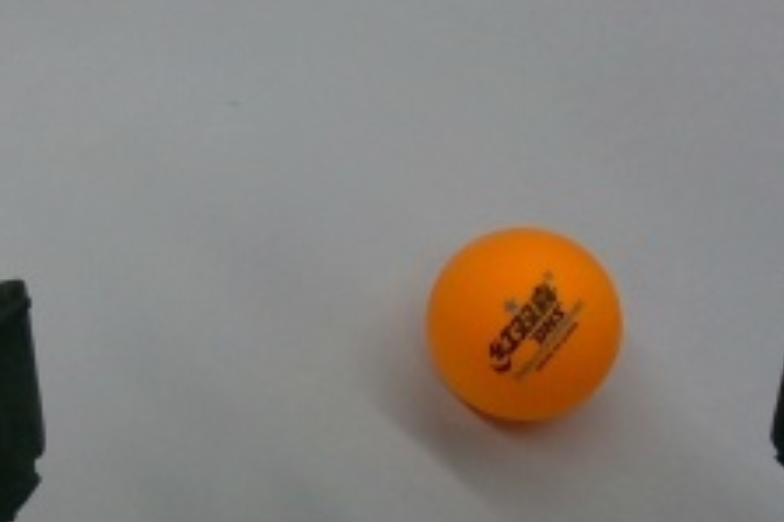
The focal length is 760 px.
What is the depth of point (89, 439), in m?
0.159
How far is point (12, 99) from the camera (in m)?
0.211
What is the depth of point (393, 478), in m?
0.159
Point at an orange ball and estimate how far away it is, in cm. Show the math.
Position in the image: (526, 306)
Endpoints: (428, 324), (621, 324)
Apparent size = 621 - 428 = 193 px
Real size ≈ 3.7 cm
Depth = focal length × real size / apparent size = 760 × 3.7 / 193 = 14.6 cm
